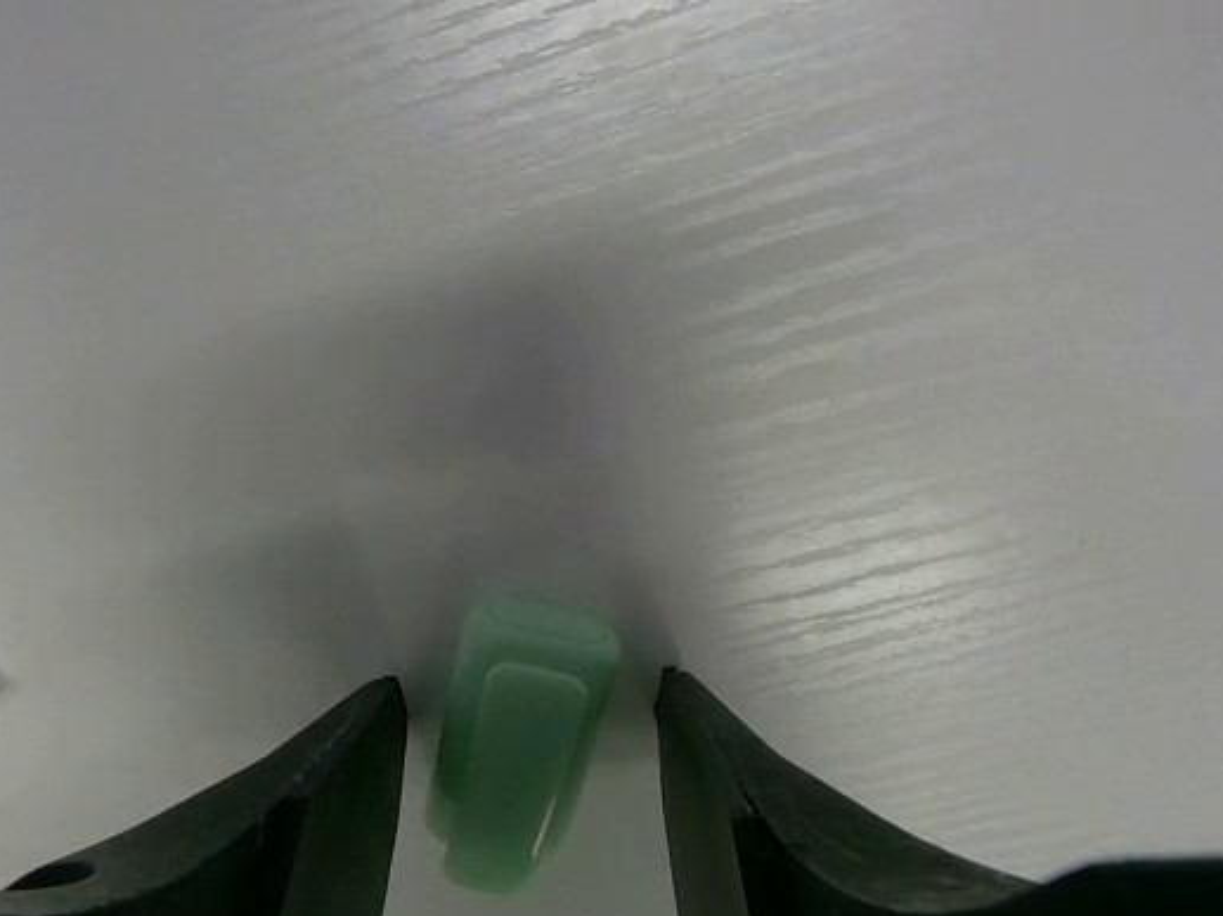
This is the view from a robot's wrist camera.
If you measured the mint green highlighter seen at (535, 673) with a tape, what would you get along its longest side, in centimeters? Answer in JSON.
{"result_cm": 4.7}
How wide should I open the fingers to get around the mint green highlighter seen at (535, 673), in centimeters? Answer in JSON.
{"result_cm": 2.2}
